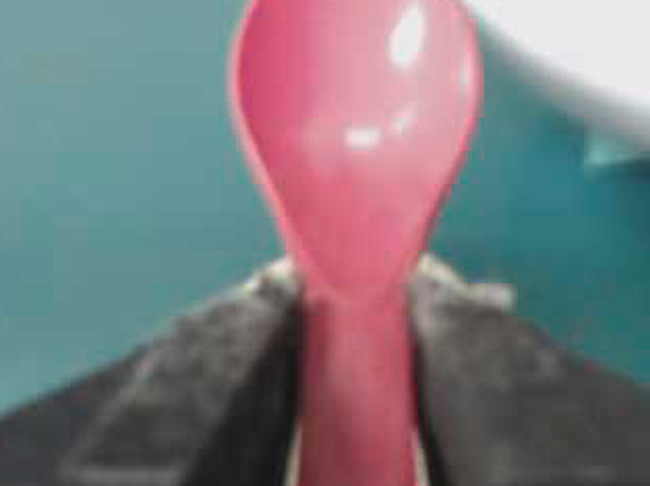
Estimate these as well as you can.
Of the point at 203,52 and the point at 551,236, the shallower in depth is the point at 551,236.
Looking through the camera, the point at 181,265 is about 33.7 centimeters away.
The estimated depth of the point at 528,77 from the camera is 28.8 centimeters.
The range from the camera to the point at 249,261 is 33.5 centimeters.
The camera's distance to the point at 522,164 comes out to 34.3 centimeters.
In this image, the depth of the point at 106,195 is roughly 35.3 centimeters.
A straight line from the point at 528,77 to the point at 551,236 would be 5.4 centimeters long.
